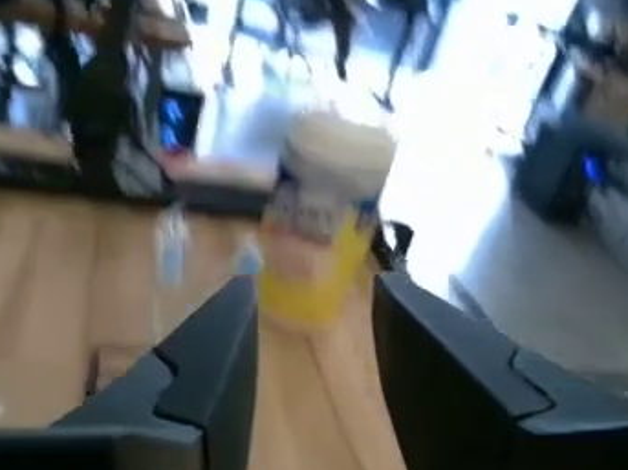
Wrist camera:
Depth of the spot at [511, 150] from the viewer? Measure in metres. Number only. 4.177
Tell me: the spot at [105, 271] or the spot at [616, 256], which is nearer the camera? spot at [105, 271]
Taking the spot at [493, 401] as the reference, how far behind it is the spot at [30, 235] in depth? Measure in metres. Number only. 0.544
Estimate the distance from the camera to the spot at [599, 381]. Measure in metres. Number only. 2.203
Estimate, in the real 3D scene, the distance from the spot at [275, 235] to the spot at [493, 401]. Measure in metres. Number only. 0.500
